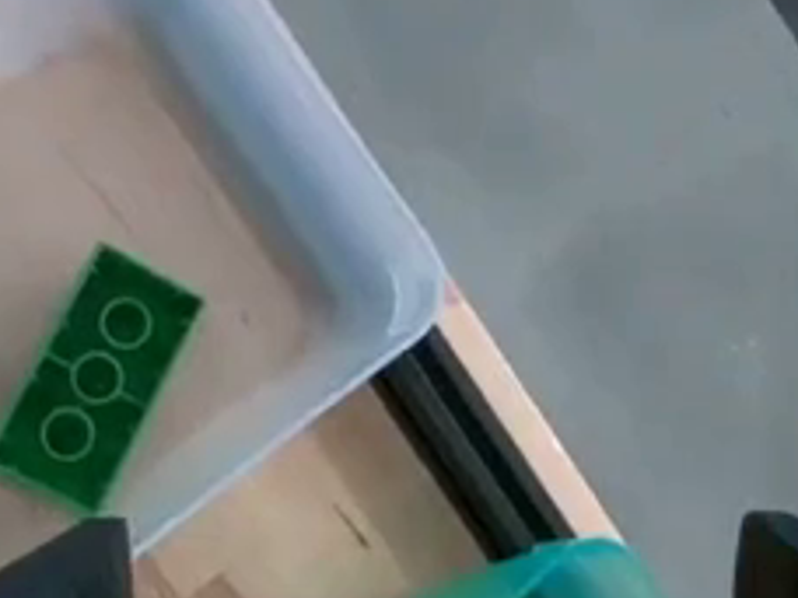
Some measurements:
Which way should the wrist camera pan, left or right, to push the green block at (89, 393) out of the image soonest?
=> Right
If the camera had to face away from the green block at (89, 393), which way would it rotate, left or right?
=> Right
